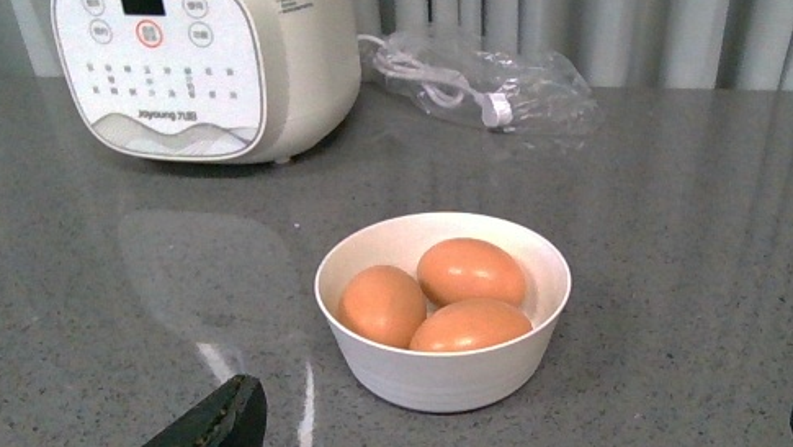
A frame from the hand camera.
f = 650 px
the top egg seen at x=460, y=267 left-right relation to gripper	left
the white bowl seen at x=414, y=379 offset from gripper (L/R)	0.029 m left
gripper advance to level with the white bowl	0.132 m
forward distance from the fingertips along the tool axis to the top egg seen at x=460, y=267	0.202 m
